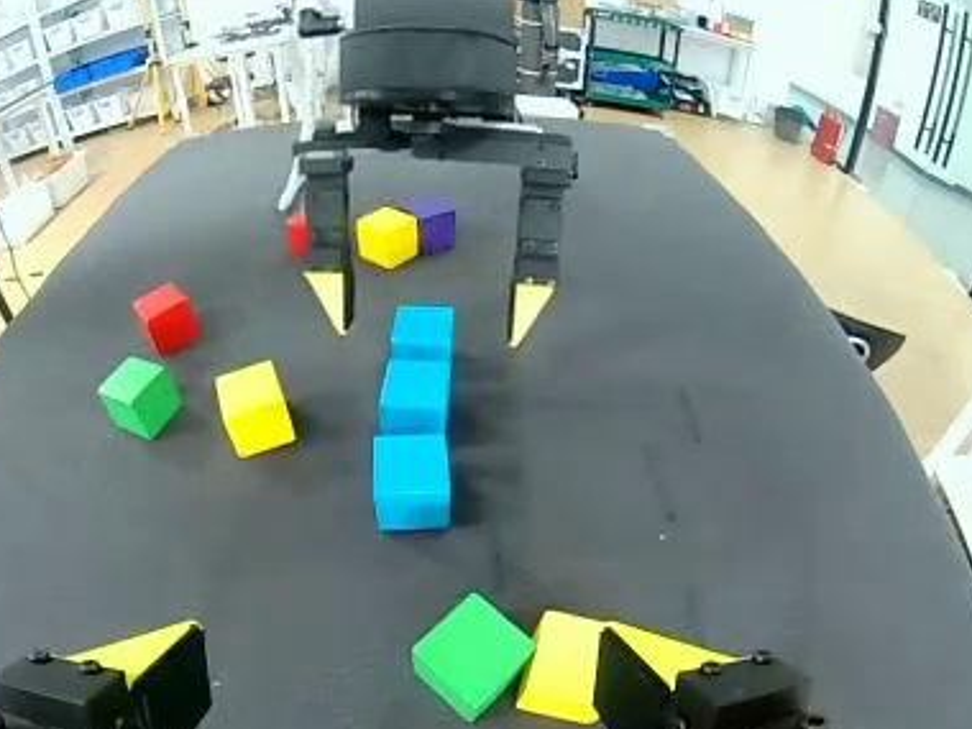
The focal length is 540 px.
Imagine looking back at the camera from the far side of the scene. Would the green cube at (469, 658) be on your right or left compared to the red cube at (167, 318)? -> left
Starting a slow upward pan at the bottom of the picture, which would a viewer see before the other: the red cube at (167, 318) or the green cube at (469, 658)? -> the green cube
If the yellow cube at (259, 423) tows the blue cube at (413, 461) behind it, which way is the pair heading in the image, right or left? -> left
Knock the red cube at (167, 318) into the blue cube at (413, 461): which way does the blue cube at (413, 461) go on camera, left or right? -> right
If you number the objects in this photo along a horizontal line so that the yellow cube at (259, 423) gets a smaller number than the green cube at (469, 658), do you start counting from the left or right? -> left
